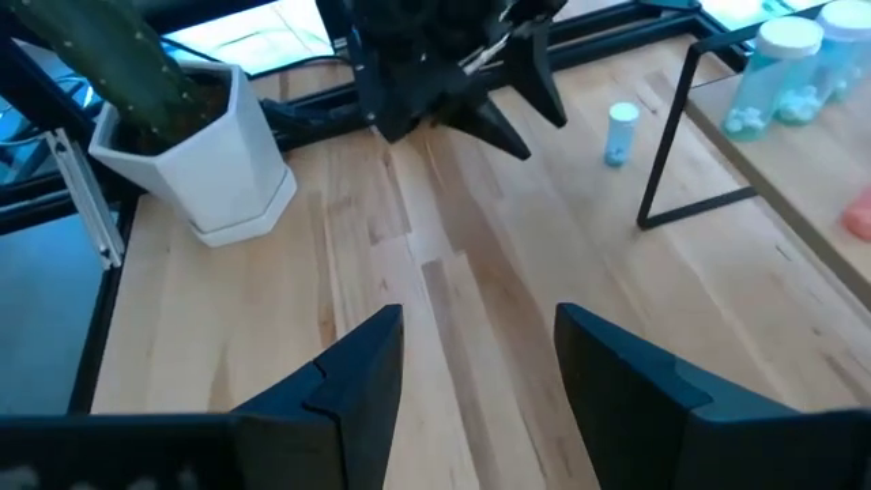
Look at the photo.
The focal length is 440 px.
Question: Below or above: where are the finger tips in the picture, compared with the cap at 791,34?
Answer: below

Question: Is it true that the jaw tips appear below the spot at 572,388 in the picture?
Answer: no

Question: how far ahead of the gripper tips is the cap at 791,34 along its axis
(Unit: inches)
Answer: 5.5in

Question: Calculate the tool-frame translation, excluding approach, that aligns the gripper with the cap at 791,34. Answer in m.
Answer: 0.159m to the right / 0.077m up

